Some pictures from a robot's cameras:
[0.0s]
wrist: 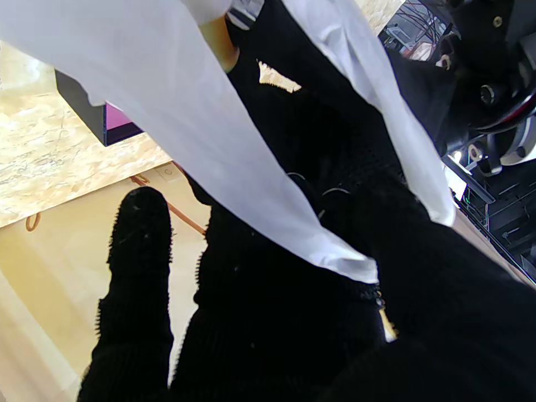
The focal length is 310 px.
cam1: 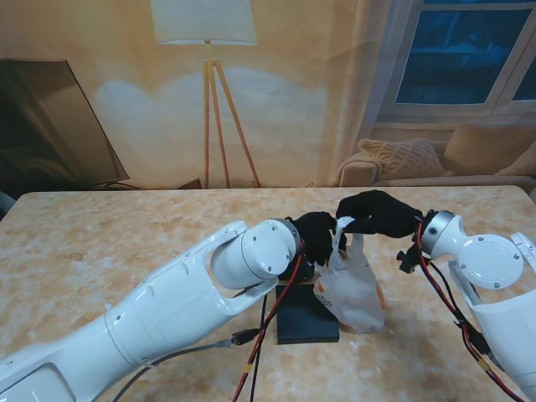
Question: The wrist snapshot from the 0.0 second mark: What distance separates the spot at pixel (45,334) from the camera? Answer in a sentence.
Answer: From where the picture was taken, the spot at pixel (45,334) is about 360 mm away.

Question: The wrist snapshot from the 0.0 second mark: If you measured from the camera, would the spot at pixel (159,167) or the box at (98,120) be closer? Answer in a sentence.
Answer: When the spot at pixel (159,167) and the box at (98,120) are compared by distance to the camera, the closer is the box at (98,120).

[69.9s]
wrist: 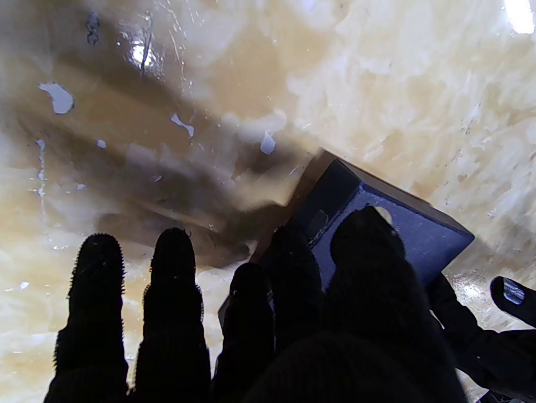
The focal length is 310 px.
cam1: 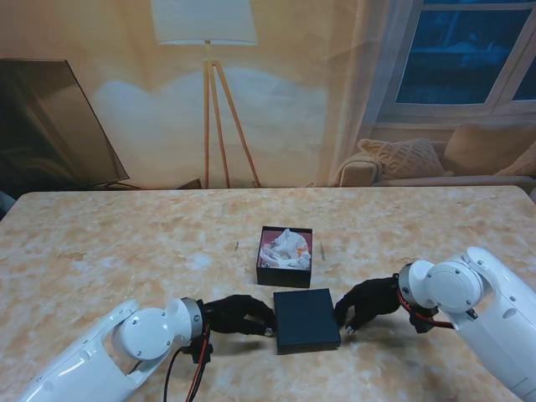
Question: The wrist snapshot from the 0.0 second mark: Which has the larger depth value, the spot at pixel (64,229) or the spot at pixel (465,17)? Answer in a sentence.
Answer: Of the two, the spot at pixel (64,229) and the spot at pixel (465,17), the farther is the spot at pixel (64,229).

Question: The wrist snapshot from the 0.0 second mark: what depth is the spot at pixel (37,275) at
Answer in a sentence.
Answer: From the look of it, the spot at pixel (37,275) is 397 mm from the camera.

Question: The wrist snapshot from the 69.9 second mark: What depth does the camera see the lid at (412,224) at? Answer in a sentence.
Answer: Seen from the camera, the lid at (412,224) lies at a depth of 166 mm.

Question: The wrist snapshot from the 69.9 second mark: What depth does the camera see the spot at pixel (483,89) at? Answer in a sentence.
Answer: The z-distance from the camera to the spot at pixel (483,89) is 203 mm.

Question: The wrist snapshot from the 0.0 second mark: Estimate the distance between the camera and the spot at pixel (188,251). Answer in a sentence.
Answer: The range from the camera to the spot at pixel (188,251) is 528 mm.

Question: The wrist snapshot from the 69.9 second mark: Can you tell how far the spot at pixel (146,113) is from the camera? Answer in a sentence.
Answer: The range from the camera to the spot at pixel (146,113) is 125 mm.

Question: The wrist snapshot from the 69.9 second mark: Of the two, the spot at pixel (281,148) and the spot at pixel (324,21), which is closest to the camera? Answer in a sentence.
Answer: Between the spot at pixel (281,148) and the spot at pixel (324,21), the one more in the foreground is the spot at pixel (324,21).

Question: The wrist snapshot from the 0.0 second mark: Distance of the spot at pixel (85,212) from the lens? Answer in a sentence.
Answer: From the lens, the spot at pixel (85,212) is about 478 mm away.

